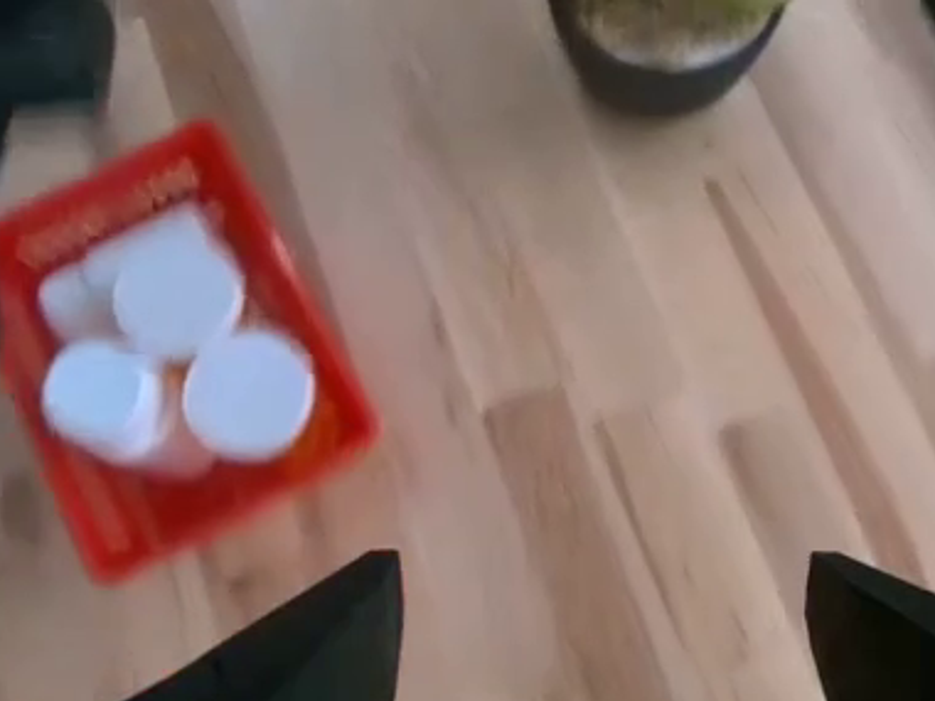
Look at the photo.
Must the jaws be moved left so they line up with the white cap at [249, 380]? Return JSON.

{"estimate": true}

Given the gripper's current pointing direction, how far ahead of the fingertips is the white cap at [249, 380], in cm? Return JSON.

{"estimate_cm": 17.3}

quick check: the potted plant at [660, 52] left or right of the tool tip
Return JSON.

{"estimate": "right"}

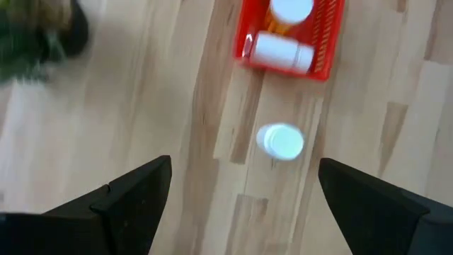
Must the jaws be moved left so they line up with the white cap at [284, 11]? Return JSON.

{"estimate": false}

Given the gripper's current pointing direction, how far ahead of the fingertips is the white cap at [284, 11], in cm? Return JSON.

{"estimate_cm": 17.5}

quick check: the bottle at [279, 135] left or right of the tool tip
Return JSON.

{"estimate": "right"}

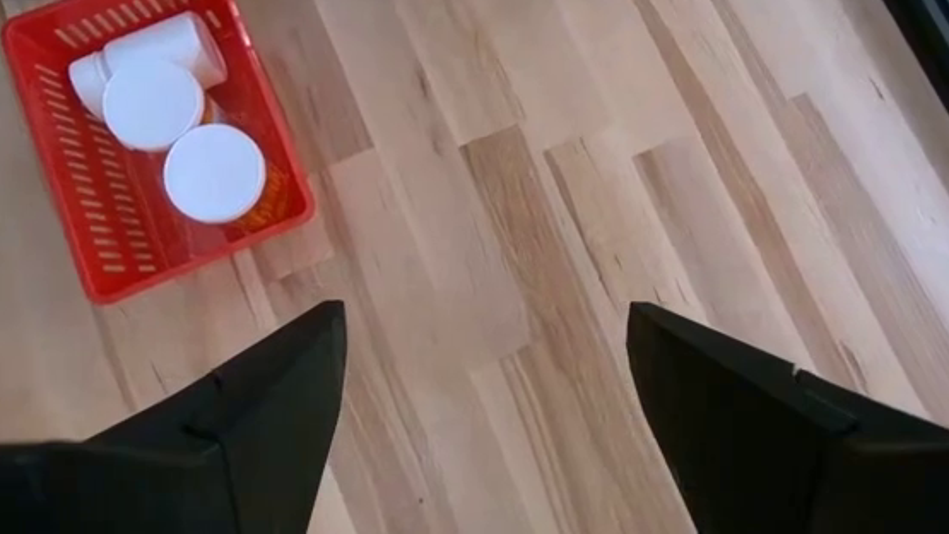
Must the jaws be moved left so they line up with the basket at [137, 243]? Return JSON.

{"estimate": true}

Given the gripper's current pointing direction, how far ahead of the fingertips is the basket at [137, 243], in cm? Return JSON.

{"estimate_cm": 18.2}

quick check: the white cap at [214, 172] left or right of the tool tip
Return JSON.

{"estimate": "left"}

